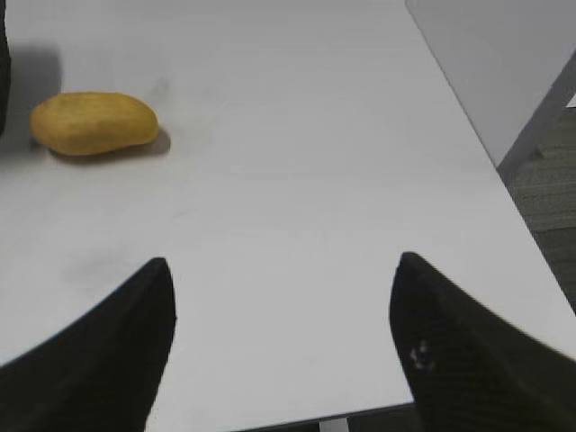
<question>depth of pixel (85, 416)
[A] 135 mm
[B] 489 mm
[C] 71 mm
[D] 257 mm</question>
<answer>C</answer>
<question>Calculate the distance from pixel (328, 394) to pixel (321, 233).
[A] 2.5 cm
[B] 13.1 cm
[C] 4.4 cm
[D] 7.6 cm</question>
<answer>B</answer>
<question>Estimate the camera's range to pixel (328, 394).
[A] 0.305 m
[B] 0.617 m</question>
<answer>A</answer>
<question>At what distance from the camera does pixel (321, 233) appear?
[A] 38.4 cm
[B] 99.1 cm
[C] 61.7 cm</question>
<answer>A</answer>
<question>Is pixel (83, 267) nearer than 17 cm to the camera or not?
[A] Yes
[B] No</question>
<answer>B</answer>
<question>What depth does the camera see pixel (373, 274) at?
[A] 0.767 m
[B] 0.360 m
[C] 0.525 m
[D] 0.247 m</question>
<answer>B</answer>
